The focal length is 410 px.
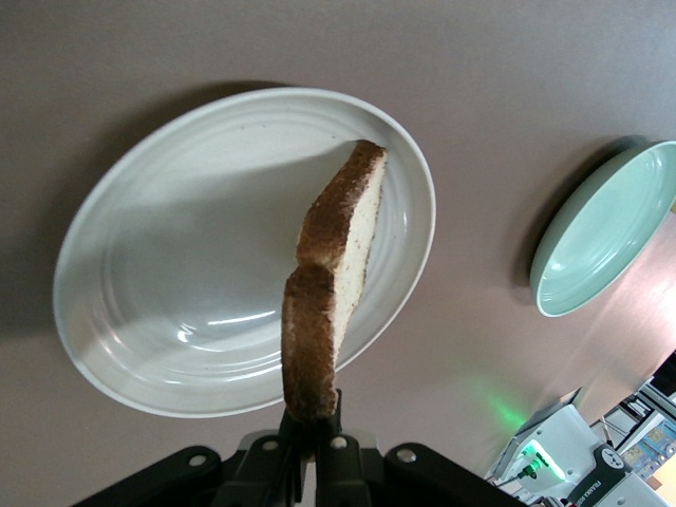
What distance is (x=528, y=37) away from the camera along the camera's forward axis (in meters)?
0.239

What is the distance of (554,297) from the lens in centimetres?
44.1

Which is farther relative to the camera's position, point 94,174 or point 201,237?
point 201,237

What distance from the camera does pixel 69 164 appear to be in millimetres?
159

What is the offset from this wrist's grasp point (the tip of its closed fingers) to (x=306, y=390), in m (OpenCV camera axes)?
(-0.001, -0.021, -0.035)

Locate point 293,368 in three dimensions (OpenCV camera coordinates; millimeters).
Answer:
(-15, 34, 128)

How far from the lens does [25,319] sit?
18.3cm

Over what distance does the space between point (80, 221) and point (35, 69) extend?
5.3cm

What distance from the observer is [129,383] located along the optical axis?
20.7 cm

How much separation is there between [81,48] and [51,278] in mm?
98

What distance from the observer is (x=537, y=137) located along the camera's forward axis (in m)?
0.296

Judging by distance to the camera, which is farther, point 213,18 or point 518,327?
point 518,327

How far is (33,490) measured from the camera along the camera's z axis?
242mm

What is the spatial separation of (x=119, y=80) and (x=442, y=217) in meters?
0.212

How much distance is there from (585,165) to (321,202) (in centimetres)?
29.9

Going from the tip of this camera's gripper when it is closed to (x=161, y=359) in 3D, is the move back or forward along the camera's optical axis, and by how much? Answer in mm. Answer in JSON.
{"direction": "forward", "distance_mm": 56}

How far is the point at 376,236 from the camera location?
0.847 feet

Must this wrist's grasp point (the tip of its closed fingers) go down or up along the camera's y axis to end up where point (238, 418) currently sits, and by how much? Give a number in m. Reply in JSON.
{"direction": "down", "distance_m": 0.058}

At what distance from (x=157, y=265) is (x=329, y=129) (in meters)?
0.103

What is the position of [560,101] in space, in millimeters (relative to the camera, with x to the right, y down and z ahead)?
(155, -110, 287)

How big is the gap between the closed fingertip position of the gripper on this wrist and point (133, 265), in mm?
104

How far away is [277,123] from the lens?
0.602ft

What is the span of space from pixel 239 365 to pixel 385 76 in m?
0.189

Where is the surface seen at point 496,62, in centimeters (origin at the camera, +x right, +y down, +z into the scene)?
(9.1, -11.5, 23.8)

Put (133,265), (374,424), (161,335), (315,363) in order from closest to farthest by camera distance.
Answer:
(315,363), (133,265), (161,335), (374,424)

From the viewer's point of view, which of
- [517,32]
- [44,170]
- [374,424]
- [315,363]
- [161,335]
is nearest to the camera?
[315,363]
